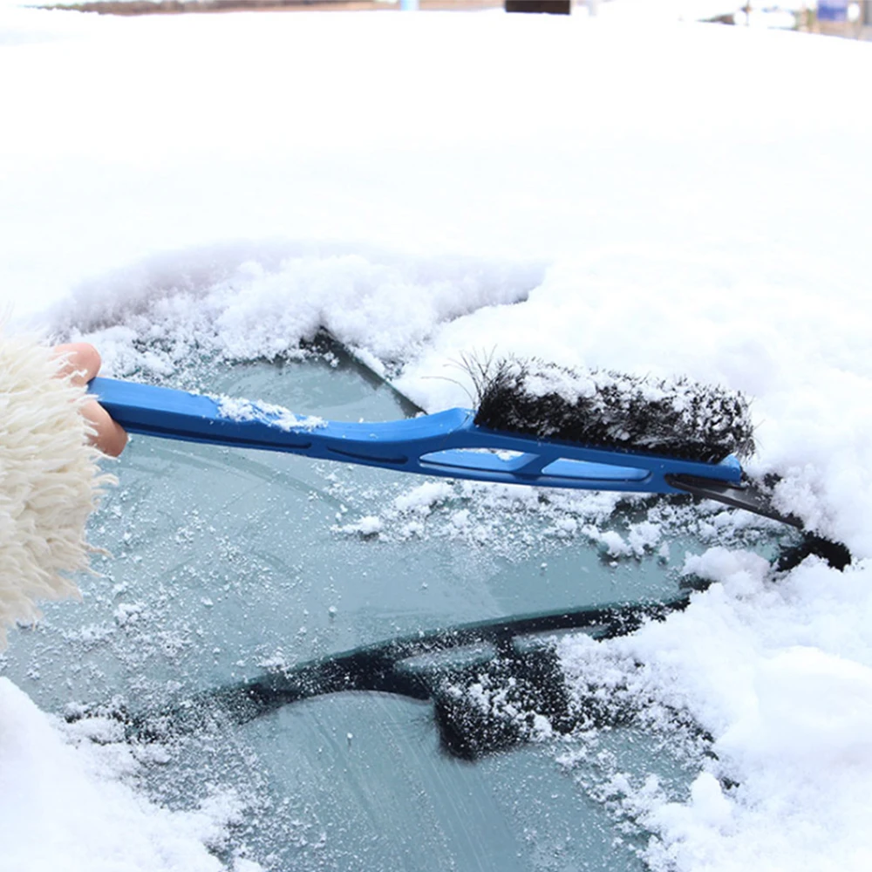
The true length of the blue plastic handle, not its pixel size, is 43.6cm.
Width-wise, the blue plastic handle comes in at 3.2cm.
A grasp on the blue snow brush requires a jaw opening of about 7.7cm.
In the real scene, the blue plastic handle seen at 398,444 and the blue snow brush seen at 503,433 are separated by 7.1cm, point to point.
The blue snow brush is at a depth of 99.5cm.
